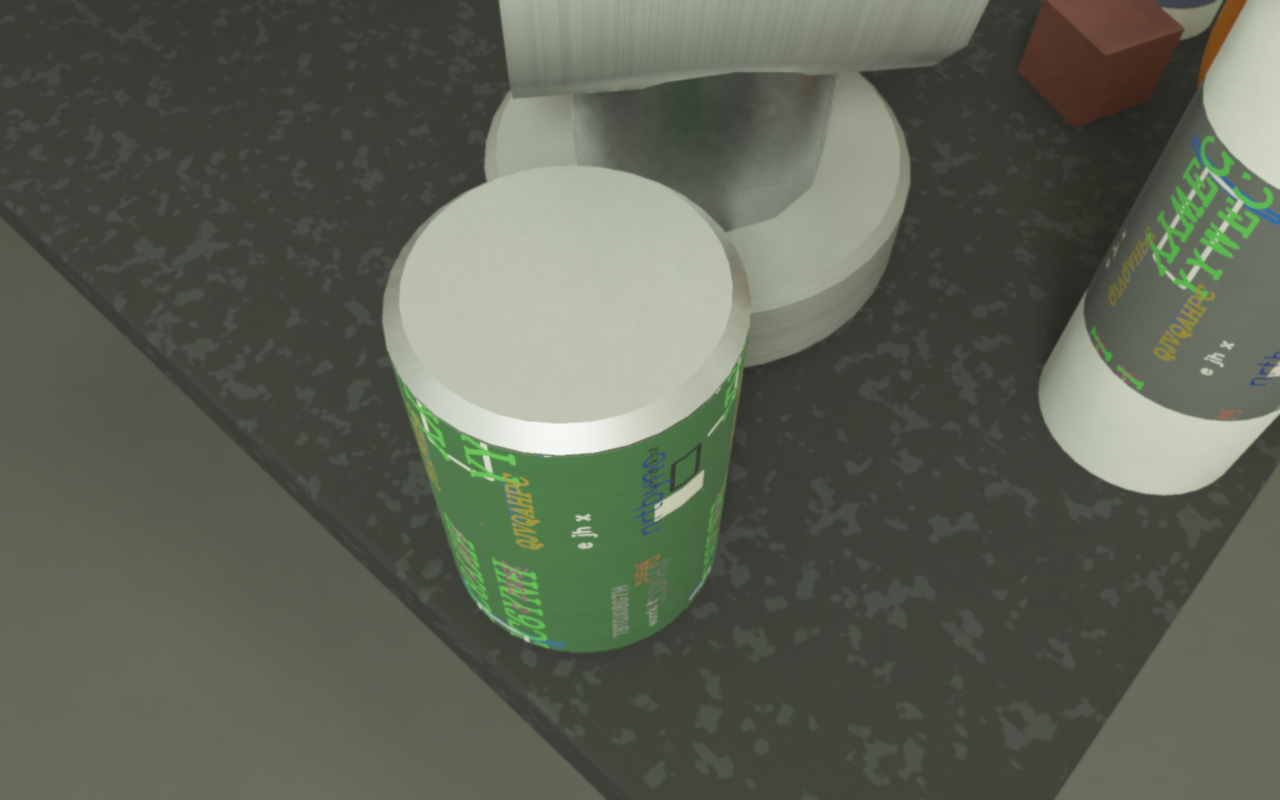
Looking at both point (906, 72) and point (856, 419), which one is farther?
point (906, 72)

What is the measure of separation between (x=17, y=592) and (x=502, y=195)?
4.032ft

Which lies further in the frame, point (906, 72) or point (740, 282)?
point (906, 72)

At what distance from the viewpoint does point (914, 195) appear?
1.241 ft

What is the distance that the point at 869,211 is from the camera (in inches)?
12.84

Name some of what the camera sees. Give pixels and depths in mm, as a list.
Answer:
- can (573, 396): 198 mm

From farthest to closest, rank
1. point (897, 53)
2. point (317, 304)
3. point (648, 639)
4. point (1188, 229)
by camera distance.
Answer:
point (317, 304)
point (648, 639)
point (897, 53)
point (1188, 229)

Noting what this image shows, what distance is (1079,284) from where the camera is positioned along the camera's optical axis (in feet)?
1.169

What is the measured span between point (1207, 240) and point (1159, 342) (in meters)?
0.034

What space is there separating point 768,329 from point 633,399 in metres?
0.128

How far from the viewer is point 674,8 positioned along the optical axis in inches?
9.41

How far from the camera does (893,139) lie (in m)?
0.344

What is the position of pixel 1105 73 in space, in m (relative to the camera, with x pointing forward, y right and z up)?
(0.378, 0.164, 0.115)

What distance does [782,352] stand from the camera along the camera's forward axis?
1.088ft

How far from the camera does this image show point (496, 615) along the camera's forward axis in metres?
0.278

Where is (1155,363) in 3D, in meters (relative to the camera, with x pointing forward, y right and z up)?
(0.273, 0.132, 0.009)

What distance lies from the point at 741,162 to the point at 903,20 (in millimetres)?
62

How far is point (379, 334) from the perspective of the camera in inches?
13.50
